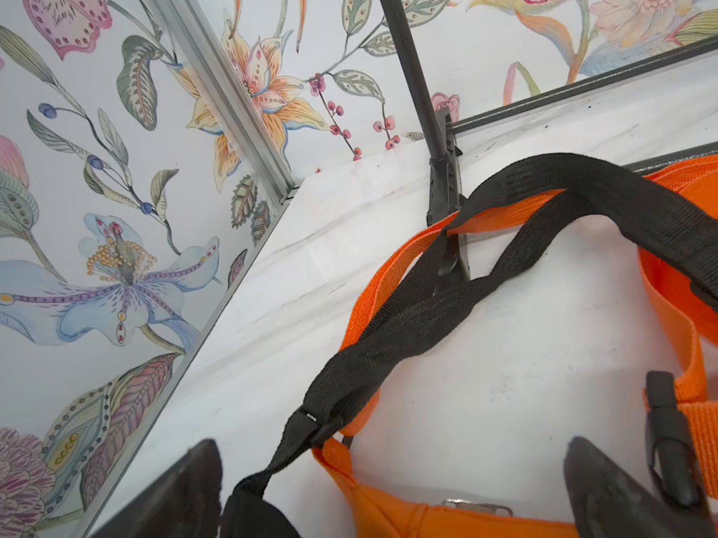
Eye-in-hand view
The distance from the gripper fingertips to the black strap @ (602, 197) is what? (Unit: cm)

16.9 cm

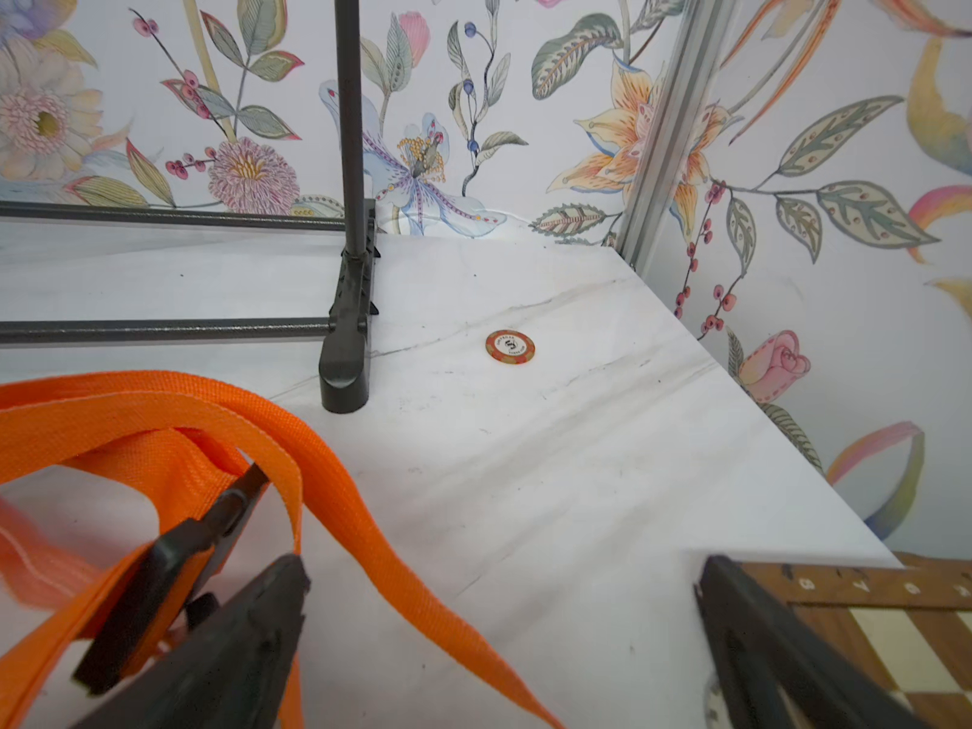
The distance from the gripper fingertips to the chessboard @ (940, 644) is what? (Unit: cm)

18.4 cm

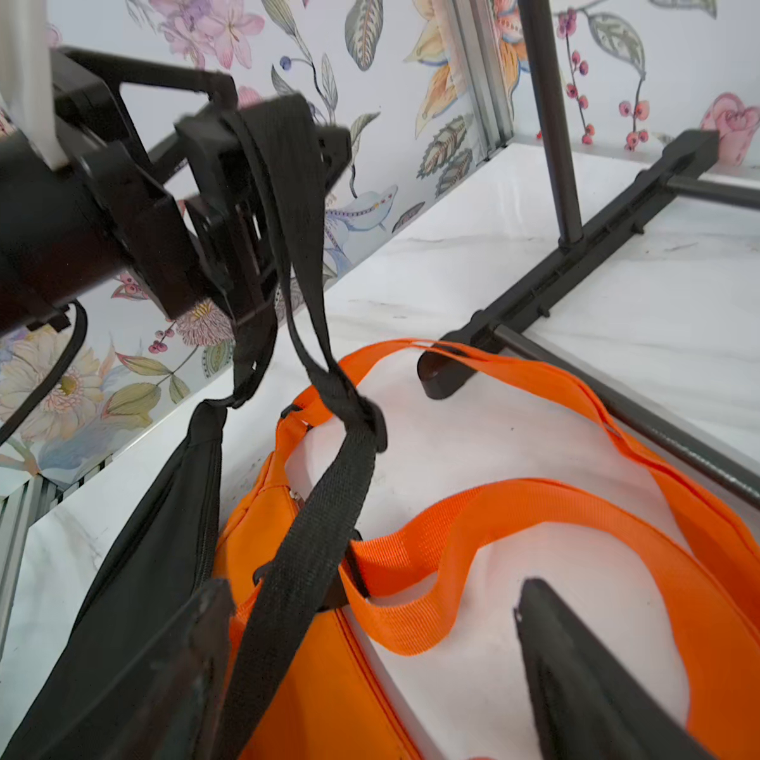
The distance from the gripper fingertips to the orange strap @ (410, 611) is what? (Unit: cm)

12.2 cm

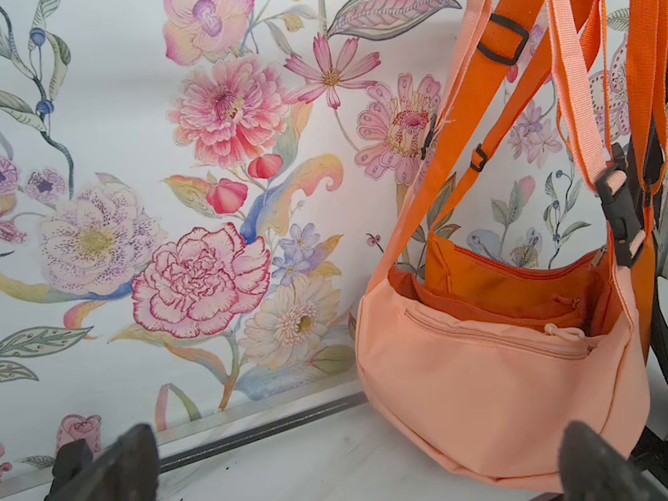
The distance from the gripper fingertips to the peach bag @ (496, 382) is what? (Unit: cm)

34.6 cm

